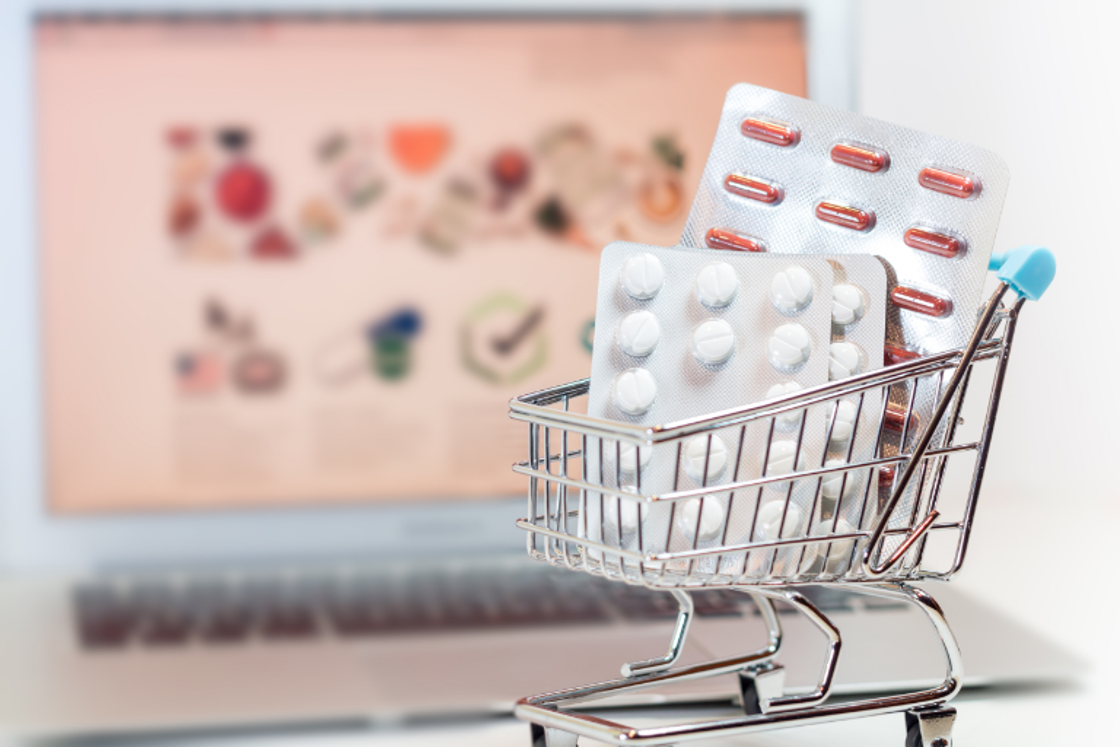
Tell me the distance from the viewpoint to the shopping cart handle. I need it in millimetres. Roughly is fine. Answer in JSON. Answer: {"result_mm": 393}
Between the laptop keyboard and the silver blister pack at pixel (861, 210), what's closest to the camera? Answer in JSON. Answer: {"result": "silver blister pack"}
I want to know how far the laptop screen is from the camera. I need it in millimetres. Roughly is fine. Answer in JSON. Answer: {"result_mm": 619}
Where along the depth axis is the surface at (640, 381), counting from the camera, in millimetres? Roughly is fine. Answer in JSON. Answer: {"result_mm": 401}
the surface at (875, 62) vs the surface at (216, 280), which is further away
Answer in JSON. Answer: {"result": "surface at (875, 62)"}
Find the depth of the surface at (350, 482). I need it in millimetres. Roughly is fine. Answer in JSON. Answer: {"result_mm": 631}
